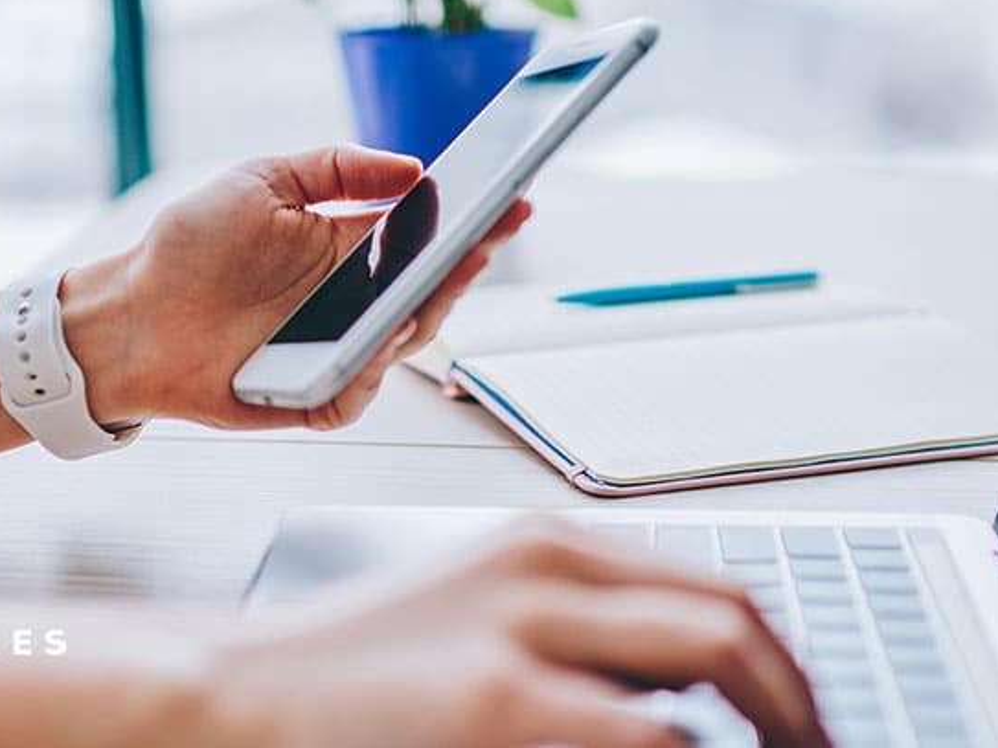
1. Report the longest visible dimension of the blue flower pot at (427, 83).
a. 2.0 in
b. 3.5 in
b. 3.5 in
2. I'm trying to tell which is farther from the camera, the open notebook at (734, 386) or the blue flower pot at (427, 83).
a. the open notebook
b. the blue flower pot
b. the blue flower pot
